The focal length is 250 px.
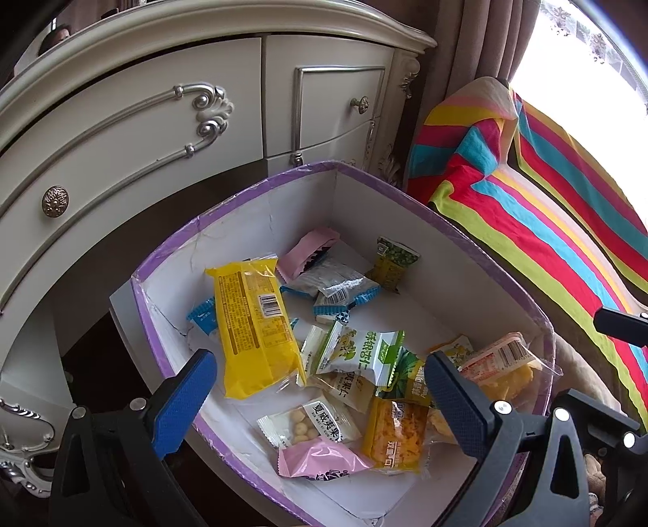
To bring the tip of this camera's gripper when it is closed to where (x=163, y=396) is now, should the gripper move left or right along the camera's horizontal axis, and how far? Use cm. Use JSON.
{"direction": "left", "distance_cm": 5.4}

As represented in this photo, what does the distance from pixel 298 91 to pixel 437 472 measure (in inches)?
16.47

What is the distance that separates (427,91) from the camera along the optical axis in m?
0.35

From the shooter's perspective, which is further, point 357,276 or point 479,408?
point 357,276

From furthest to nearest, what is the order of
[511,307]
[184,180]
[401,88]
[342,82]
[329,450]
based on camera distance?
[401,88], [342,82], [184,180], [511,307], [329,450]

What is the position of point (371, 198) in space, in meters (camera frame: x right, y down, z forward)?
(0.056, -0.085, 0.256)

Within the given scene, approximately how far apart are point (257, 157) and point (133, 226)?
15.9cm

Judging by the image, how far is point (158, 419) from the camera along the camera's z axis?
0.185 ft

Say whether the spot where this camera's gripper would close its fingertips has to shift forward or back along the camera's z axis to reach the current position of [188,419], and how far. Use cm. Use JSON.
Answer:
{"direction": "back", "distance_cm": 5.7}

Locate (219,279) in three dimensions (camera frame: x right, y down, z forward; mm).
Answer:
(-86, 1, 202)

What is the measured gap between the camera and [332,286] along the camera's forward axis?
0.25 metres

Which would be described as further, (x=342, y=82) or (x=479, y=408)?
(x=342, y=82)

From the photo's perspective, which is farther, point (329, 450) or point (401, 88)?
point (401, 88)

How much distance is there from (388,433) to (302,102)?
1.119 feet

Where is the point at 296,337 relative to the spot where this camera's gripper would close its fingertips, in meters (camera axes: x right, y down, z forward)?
(-0.023, 0.026, 0.119)

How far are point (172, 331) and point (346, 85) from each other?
1.128 feet

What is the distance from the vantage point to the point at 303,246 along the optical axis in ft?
0.96

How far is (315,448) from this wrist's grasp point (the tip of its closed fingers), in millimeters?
103

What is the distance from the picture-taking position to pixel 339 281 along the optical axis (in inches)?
10.12

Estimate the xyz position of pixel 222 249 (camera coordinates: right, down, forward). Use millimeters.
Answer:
(-93, -27, 226)

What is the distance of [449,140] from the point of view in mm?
305

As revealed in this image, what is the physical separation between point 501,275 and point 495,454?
0.19 meters

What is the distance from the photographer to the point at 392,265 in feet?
0.88

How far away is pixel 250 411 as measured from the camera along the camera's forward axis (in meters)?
0.20

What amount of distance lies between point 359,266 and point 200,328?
0.20 metres

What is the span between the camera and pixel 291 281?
273 mm

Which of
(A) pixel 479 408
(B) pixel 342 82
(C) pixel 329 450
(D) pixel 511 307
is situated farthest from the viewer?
(B) pixel 342 82
